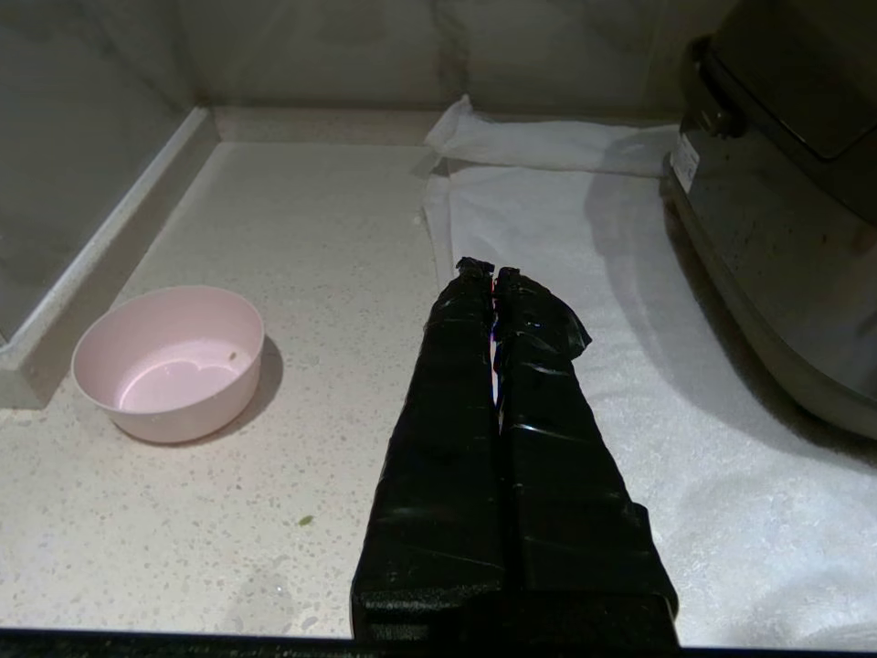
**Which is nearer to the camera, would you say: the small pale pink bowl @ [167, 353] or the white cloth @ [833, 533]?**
Measured from the camera, the closer of the small pale pink bowl @ [167, 353] and the white cloth @ [833, 533] is the white cloth.

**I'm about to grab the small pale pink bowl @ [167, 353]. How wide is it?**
Side to side, the width of the small pale pink bowl @ [167, 353] is about 115 millimetres.

